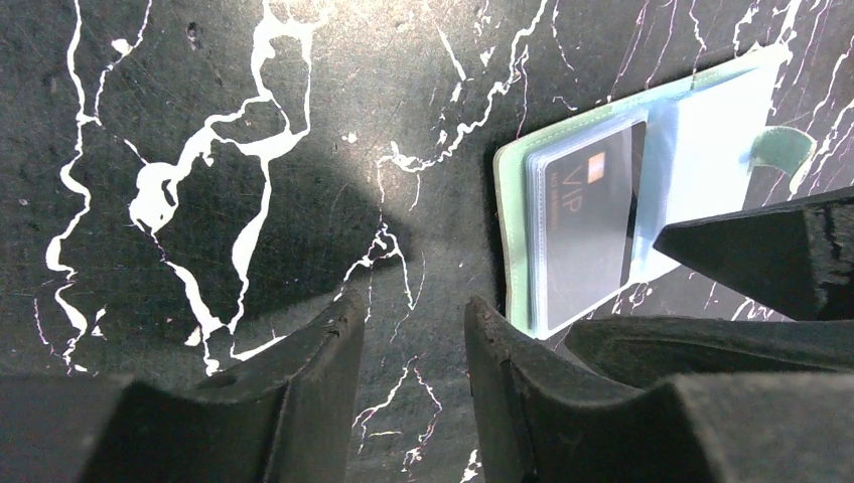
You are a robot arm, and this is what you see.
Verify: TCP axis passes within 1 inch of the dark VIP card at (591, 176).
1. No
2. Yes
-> 1.
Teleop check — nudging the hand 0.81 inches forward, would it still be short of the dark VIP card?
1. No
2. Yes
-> 2.
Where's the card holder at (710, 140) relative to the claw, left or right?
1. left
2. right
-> 2.
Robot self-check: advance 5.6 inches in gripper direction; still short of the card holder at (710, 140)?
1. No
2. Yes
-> 1.
